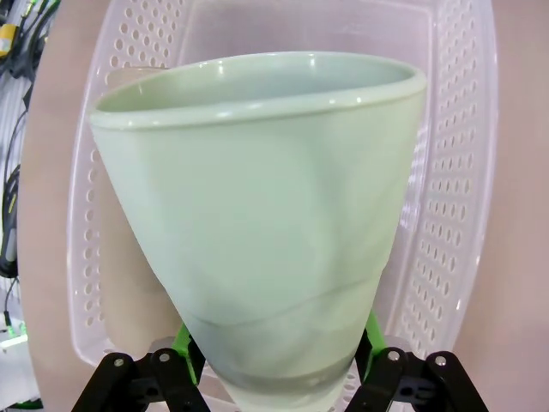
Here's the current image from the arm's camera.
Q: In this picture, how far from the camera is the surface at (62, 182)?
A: about 24.7 centimeters
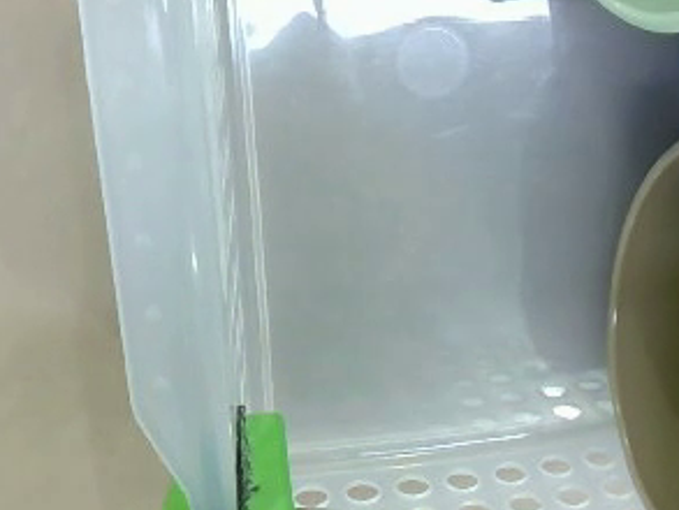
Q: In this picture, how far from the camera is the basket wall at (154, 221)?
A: about 9.6 centimeters
